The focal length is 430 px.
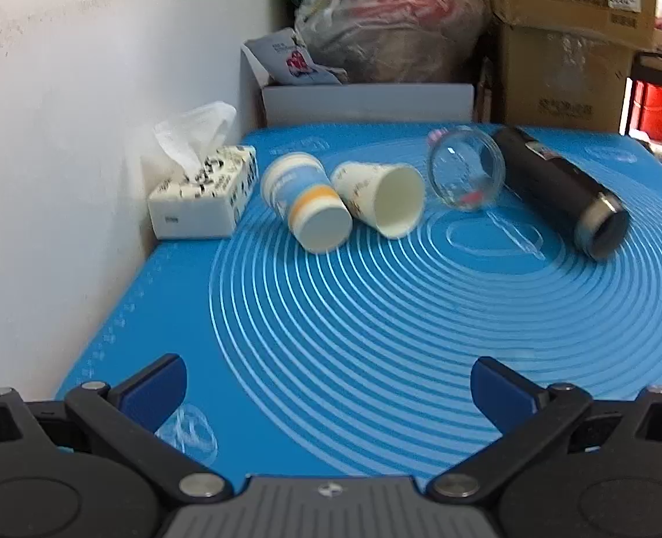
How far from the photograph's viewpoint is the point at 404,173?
15.46 inches

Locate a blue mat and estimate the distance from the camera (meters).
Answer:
[387, 329], 0.319 meters

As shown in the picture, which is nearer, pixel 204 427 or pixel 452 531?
pixel 452 531

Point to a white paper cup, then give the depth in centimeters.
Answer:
[382,196], 39.3 centimeters

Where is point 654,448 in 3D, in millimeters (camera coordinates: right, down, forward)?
(60, 34, 58)

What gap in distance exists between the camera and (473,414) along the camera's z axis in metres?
0.25

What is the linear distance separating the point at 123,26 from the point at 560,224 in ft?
1.58

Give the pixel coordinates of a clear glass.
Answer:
(466,173)

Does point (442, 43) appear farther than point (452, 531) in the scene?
Yes

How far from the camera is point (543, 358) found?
0.28 m

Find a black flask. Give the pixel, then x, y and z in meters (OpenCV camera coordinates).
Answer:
[561, 187], at (0.221, -0.076, 0.367)

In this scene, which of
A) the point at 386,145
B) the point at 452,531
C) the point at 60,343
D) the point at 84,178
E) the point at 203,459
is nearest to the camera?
the point at 452,531

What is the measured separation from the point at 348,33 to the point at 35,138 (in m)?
0.58

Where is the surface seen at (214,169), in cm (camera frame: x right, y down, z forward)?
(-12.5, -10.7, 44.5)

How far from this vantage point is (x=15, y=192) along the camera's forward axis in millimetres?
260

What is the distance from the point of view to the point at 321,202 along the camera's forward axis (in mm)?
380

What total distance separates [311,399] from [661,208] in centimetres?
48.5

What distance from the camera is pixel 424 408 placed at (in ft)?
0.85

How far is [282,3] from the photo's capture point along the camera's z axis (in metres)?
0.83

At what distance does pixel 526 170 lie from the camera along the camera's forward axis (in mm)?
411

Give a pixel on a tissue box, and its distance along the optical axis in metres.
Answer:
(205, 193), 0.413 metres

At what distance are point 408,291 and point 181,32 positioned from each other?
0.43 m

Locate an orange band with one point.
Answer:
[303, 199]
